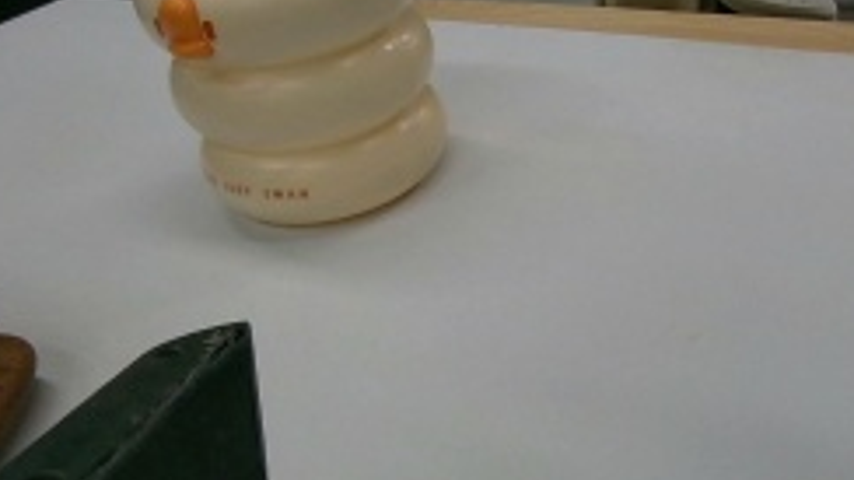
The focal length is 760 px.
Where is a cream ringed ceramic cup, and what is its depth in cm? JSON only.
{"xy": [295, 54], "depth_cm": 25.6}
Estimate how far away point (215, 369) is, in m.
0.08
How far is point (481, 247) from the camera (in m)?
0.28
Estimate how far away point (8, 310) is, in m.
0.28
